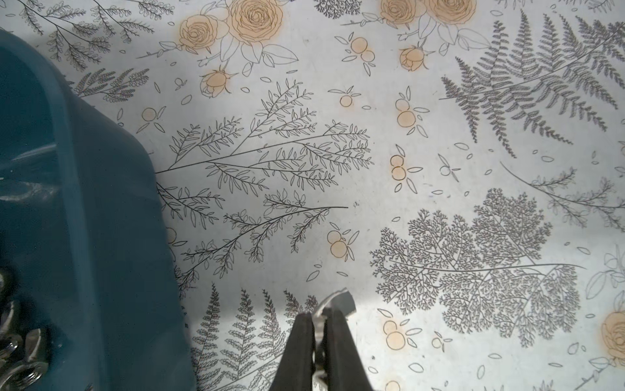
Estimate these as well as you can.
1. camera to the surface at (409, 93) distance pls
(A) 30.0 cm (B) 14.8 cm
B
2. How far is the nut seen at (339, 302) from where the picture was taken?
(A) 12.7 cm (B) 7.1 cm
A
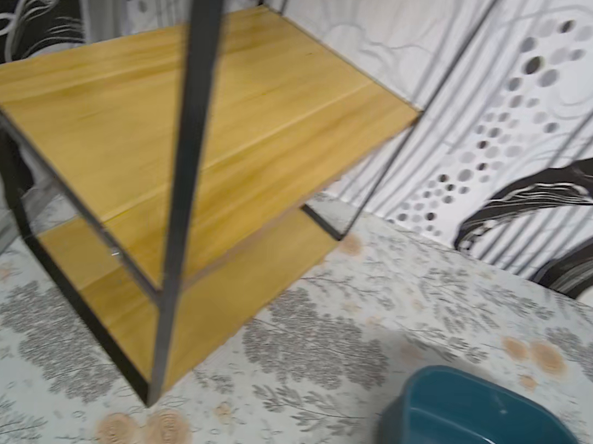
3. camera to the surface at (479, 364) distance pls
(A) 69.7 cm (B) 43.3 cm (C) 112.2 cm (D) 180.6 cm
B
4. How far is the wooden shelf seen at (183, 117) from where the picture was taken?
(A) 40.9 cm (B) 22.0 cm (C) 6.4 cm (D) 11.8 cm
D
